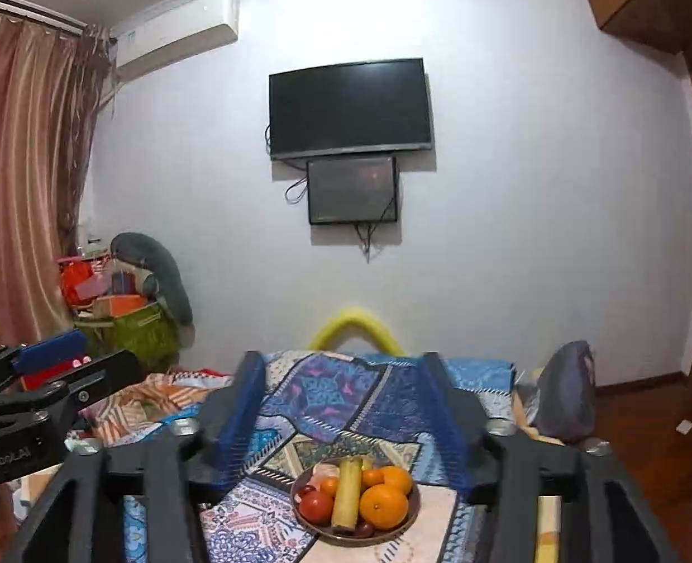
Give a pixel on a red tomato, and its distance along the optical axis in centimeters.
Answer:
[316, 507], 38.9 centimeters

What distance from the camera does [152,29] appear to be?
4.501ft

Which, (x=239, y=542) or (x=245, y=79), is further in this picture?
(x=245, y=79)

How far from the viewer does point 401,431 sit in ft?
2.09

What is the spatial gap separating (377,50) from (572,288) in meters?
1.46

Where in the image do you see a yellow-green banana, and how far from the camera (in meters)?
(347, 493), 0.399 meters

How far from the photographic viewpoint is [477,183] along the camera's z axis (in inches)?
55.36

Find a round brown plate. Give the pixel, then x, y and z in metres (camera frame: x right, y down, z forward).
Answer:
(407, 521), at (0.087, 0.330, 0.387)

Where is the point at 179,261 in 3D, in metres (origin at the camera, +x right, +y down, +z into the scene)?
(-0.897, -0.107, 1.715)

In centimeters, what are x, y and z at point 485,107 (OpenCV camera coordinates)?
(63.2, -78.3, 133.1)

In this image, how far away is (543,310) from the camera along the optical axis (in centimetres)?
144.8

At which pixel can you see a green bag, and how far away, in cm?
(138, 326), 146.0 cm

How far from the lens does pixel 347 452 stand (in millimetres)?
587

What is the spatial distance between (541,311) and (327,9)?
1819 millimetres

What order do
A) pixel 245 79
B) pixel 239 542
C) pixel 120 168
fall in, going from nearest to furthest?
1. pixel 239 542
2. pixel 245 79
3. pixel 120 168

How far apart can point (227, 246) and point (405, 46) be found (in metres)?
1.31

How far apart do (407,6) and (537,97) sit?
769 mm

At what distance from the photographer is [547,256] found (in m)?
1.40

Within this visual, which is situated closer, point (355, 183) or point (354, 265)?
point (355, 183)

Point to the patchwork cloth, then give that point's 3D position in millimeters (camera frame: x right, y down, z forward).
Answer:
(261, 538), at (-114, 354, 369)

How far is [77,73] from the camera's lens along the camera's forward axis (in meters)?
1.32

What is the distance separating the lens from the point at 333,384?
788 mm
